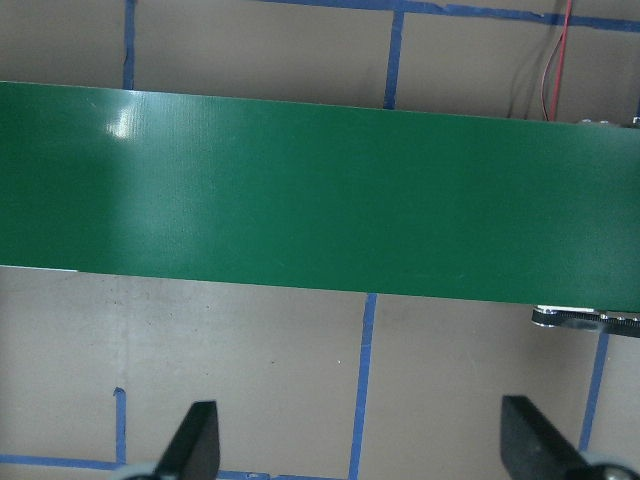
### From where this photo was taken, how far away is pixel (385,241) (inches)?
approximately 15.0 inches

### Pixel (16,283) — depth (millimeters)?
approximately 459 millimeters

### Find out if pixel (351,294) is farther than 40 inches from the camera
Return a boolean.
false

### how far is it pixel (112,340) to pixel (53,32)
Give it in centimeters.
approximately 29.6 centimeters

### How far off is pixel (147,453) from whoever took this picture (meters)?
approximately 0.490 meters

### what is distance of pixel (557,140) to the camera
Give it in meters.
approximately 0.366 meters

